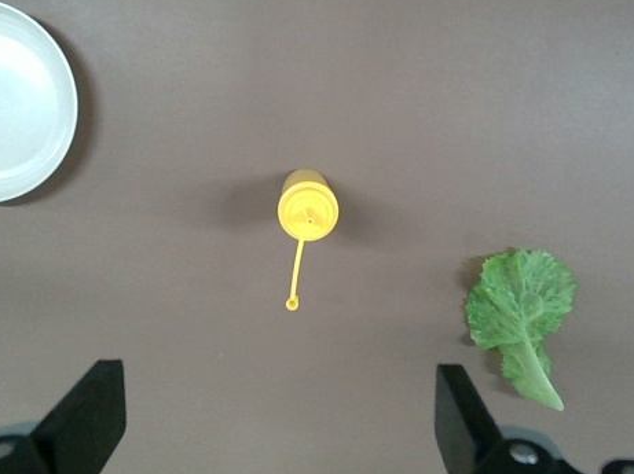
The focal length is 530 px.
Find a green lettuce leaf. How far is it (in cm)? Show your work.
Position in the image: (521, 311)
Opposite edges: (511, 383), (525, 249)
Apparent span = √((525 - 511)² + (383 - 249)²) = 135 px
Actual span ≈ 14.5 cm
Distance = focal length × actual span / apparent span = 530 × 14.5 / 135 = 56.9 cm
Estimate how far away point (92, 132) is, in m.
0.547
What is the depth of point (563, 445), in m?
0.601
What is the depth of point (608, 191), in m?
0.569
